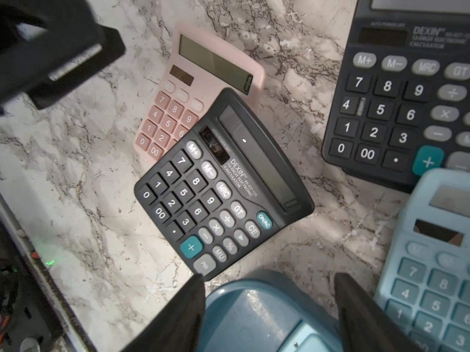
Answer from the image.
1. If I slice the image with a vertical cut through the gripper, which piece, right or left, would contain the black calculator at [221, 192]?
left
2. If a robot that mixes up left and right were told to grab the one on the left in this view, which of the black calculator at [221, 192] or the light-blue plastic calculator at [462, 287] would it grab?
the light-blue plastic calculator
3. After a horizontal mirror of the image, is the light-blue plastic calculator at [462, 287] found to the left or right of the pink calculator at [207, 66]?
left
4. If paint floods the photo upward from the bottom, does the pink calculator at [207, 66] stay clear of it longer than the light-blue plastic calculator at [462, 287]?
yes
